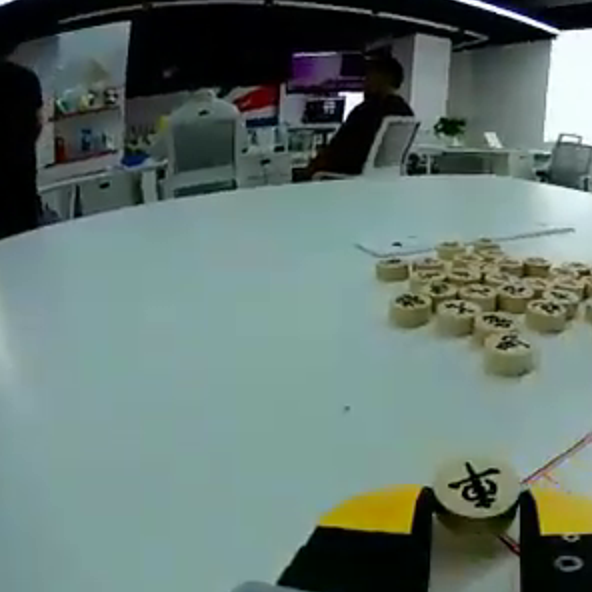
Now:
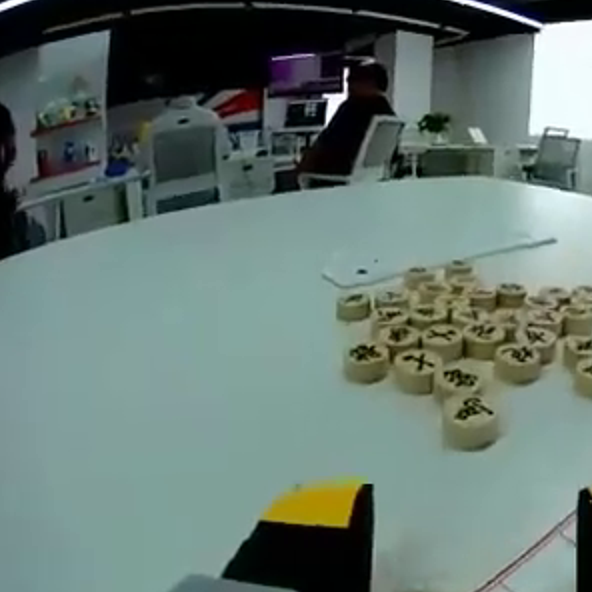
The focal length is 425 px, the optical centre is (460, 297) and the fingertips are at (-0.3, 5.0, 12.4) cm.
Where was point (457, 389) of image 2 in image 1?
[496, 329]
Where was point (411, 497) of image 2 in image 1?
[457, 412]
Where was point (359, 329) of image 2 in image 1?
[399, 286]
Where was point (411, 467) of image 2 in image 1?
[456, 390]
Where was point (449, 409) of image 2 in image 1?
[489, 343]
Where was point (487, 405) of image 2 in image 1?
[523, 340]
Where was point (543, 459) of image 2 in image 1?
[571, 388]
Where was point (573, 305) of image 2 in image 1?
out of view
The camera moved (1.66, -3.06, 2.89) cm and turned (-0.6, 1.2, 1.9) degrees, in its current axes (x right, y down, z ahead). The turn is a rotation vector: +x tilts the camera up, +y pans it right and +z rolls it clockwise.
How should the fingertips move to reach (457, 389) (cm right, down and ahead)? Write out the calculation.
Match in image 1: (496, 329)
Lens distortion: small
Corrected for the turn = (496, 329) rotated by (0.6, -1.2, -1.9) degrees = (488, 323)
Disparity in y = 323 - 389 = -66 px
Pixels from centre = 323 - 297 = 26 px
Depth = (focal length * move down - pixels from centre * move ahead) / disparity = (425 * (-3.06) - 26 * 2.89) / (-66) = (-1300.5 - 75.14) / (-66) = -1375.64 / (-66) = 20.8 cm
Right of the camera = (x - centre x) * depth / focal length = (457 - 460) * 20.8 / 425 = -0.1 cm
Down from the camera = (y - centre y) * depth / focal length = (389 - 297) * 20.8 / 425 = 4.5 cm
From the fingertips = (right, down, depth) - fingertips = (-0.1, 4.5, 20.8) - (-0.3, 5.0, 12.4) = (0.2, -0.5, 8.4) cm
If I closed now, would that point be between the fingertips? no
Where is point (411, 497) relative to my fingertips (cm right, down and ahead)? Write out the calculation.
Match in image 1: (457, 412)
Lens distortion: too large to triangulate
Depth by eye: about 15.4 cm
Right of the camera: about -2.0 cm
Down from the camera: about 7.9 cm
From the fingertips = (right, down, depth) - fingertips = (-2.0, 7.9, 15.4) - (-0.3, 5.0, 12.4) = (-1.7, 2.9, 3.0) cm
If I closed now, would that point be between the fingertips? no
